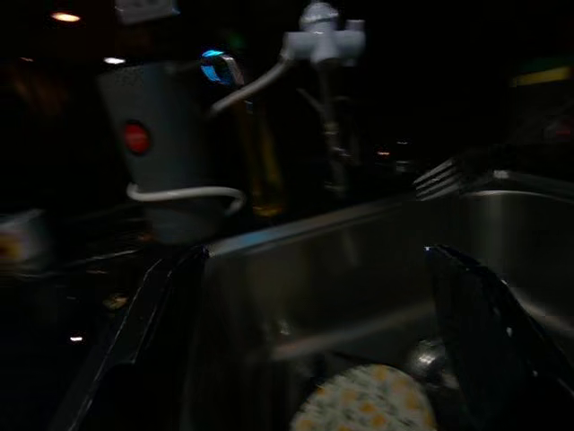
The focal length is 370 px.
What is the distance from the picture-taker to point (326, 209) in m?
0.573

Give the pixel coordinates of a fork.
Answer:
(439, 178)

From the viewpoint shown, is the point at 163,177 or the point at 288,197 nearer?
the point at 163,177

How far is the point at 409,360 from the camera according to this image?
42.6 cm

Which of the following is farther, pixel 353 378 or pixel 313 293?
pixel 313 293

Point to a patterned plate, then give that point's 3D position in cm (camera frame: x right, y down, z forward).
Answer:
[363,409], at (8.3, 22.1, 40.9)

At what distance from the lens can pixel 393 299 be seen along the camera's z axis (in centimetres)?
58.8

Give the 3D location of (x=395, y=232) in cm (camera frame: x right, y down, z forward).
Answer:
(16.1, 3.0, 55.9)

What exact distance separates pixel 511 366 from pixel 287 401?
48.3 cm

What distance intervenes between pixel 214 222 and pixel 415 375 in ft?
1.067

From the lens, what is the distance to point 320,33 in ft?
1.246

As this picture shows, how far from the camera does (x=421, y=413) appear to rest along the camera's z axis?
0.361 m

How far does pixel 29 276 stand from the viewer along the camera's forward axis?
510 millimetres

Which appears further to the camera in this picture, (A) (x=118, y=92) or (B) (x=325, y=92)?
(B) (x=325, y=92)

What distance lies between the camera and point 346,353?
1.837 feet

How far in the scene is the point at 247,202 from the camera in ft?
1.854

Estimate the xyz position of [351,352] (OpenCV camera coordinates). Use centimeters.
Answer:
(9.4, 21.5, 56.0)

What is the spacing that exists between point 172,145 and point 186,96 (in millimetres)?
66

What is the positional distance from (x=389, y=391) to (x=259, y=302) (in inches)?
8.32

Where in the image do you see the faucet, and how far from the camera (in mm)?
(323,40), 380 mm
